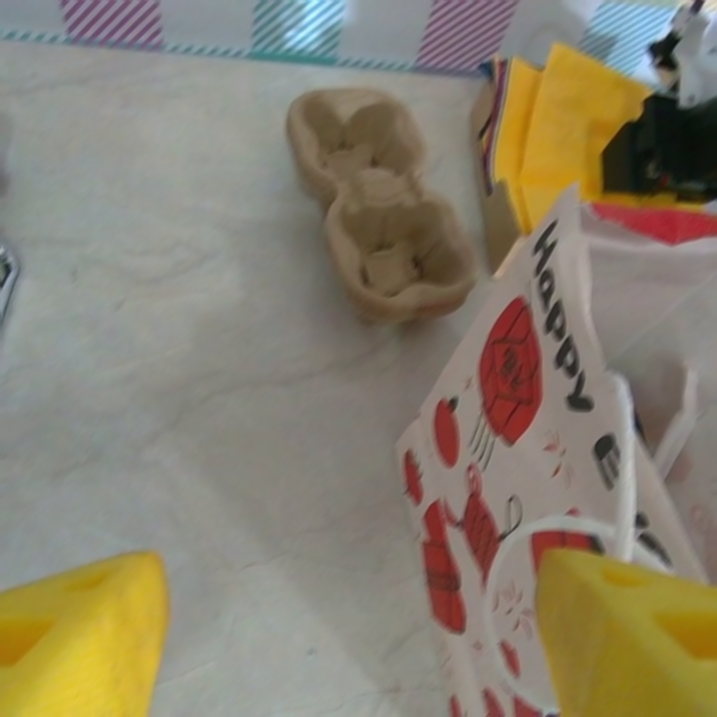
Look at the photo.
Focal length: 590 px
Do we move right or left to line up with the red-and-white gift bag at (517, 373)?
Right
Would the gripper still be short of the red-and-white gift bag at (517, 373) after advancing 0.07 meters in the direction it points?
Yes
